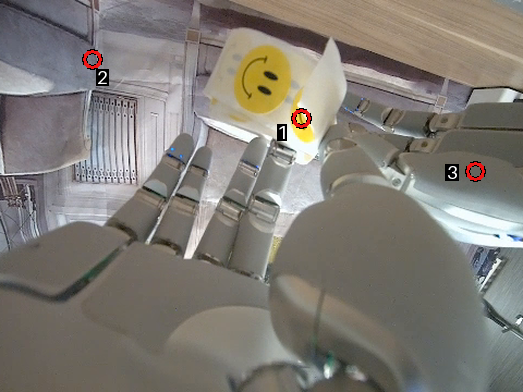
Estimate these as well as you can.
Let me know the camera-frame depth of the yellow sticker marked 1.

12.2 cm

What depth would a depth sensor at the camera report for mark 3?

13.9 cm

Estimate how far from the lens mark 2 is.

45.7 cm

